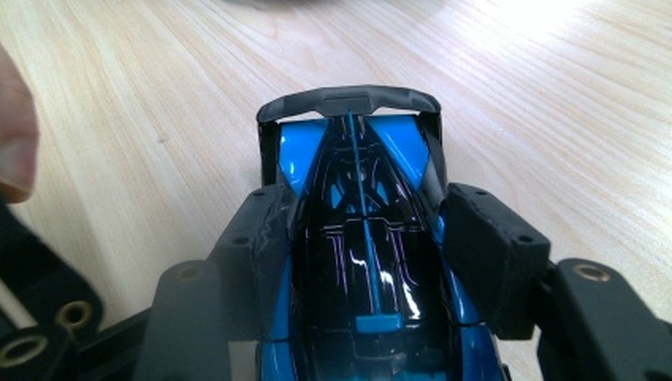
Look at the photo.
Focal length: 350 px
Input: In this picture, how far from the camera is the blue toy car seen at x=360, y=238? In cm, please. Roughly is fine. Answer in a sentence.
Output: The blue toy car seen at x=360, y=238 lies at roughly 9 cm from the camera.
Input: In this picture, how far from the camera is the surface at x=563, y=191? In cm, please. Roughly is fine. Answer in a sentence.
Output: The surface at x=563, y=191 lies at roughly 14 cm from the camera.
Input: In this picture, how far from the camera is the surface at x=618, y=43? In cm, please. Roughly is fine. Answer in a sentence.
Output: The surface at x=618, y=43 lies at roughly 20 cm from the camera.
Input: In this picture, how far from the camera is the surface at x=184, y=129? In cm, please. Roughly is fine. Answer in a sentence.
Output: The surface at x=184, y=129 lies at roughly 17 cm from the camera.
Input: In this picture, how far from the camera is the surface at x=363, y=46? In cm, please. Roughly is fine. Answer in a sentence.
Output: The surface at x=363, y=46 lies at roughly 20 cm from the camera.
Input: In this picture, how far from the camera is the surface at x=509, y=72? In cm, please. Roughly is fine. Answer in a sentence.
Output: The surface at x=509, y=72 lies at roughly 19 cm from the camera.
